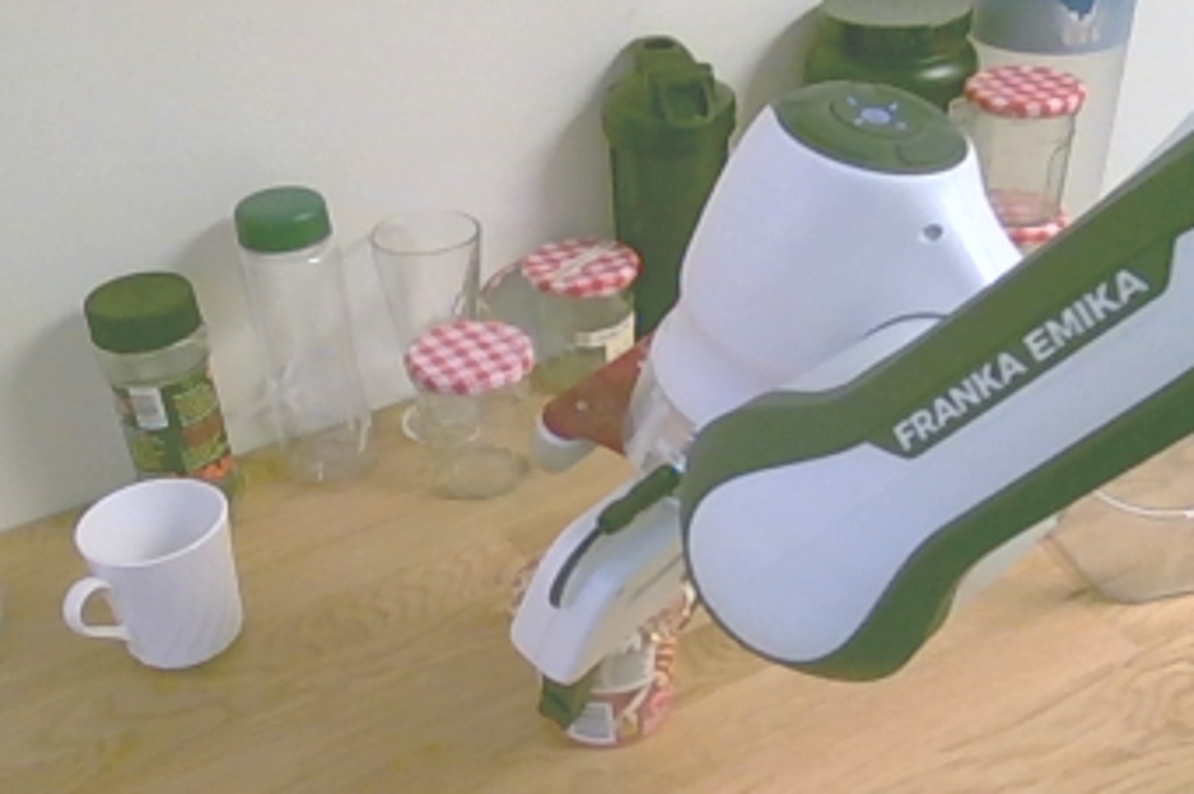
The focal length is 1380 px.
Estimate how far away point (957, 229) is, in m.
0.47
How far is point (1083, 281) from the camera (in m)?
0.34
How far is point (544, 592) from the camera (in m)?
0.57
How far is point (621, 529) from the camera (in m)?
0.56
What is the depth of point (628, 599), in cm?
59.2
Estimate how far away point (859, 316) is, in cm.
49.5
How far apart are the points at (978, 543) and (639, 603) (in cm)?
23.4
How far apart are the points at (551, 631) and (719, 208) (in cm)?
18.9
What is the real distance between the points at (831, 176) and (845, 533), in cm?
13.1
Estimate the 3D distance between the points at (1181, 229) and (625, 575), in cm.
27.8
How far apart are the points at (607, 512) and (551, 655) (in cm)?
7.6
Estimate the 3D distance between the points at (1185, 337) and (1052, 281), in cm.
3.5
